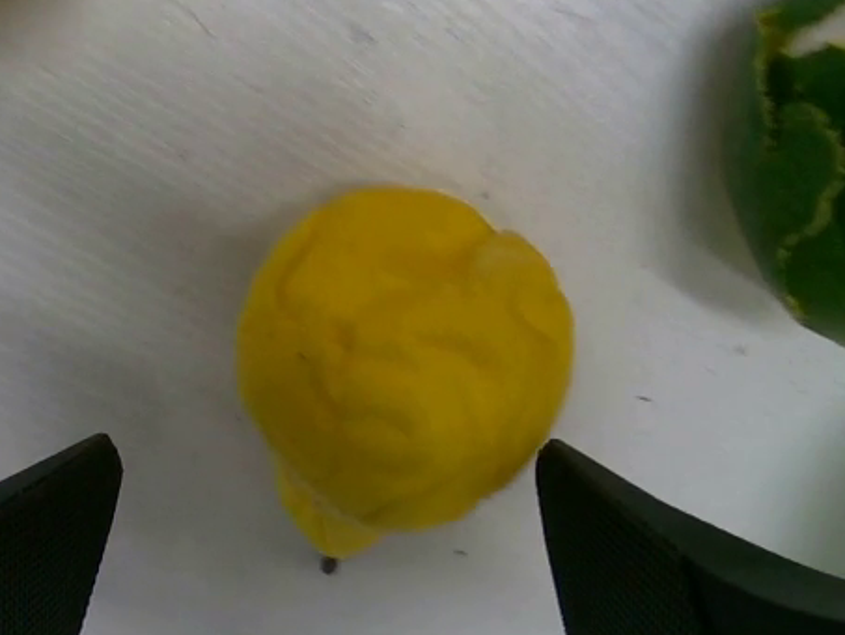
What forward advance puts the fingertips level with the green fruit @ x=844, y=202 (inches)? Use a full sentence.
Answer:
The approach-axis offset between the TCP and the green fruit @ x=844, y=202 is 0.7 in.
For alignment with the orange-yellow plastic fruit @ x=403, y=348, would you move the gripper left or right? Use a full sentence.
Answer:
To grasp the orange-yellow plastic fruit @ x=403, y=348, the jaws have to slide right.
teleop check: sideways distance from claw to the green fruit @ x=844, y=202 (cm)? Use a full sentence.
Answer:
Seen from the wrist camera, the green fruit @ x=844, y=202 is offset from the fingertips by 8.9 cm to the right.
